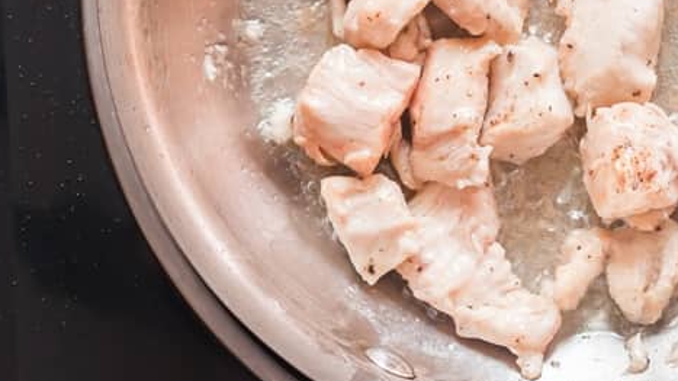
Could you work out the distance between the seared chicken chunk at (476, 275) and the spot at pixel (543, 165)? About 3.8 cm.
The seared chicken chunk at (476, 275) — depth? Around 52.7 cm.
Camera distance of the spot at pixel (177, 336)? Roughly 51.8 cm.
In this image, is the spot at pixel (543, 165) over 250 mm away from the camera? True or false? True
